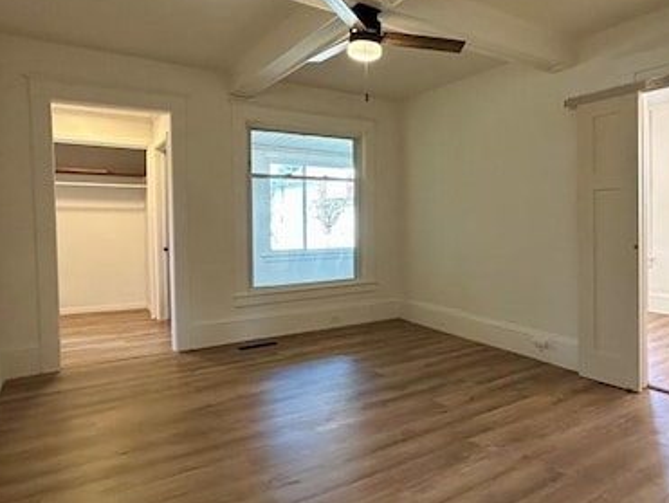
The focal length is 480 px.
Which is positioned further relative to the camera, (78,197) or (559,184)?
(78,197)

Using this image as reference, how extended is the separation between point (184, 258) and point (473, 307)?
2.90m

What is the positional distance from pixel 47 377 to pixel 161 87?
2637 millimetres

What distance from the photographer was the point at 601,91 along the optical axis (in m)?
3.29

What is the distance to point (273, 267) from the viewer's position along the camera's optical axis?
5402 millimetres

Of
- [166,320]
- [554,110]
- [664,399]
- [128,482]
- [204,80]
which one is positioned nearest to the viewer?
[128,482]

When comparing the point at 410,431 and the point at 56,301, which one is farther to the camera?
the point at 56,301

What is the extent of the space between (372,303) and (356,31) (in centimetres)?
382

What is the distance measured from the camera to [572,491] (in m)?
2.10

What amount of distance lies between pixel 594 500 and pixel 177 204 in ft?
13.6

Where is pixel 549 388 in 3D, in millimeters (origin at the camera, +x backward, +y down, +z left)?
(-3374, 1009, -1597)

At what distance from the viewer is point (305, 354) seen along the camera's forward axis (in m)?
4.59

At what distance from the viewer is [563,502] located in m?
2.03

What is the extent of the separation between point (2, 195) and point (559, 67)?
4578mm

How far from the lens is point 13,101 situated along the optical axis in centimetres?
422

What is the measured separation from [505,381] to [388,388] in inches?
35.9

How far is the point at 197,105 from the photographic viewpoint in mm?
4820

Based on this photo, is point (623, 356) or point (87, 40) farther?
point (87, 40)

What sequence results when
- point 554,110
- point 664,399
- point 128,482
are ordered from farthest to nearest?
point 554,110 → point 664,399 → point 128,482

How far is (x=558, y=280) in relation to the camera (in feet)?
12.7

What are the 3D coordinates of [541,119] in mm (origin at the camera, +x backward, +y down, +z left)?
(-3895, -1145, -1815)

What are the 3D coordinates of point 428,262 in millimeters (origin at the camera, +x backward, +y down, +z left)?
(-5538, 122, -1139)

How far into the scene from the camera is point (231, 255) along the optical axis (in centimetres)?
508
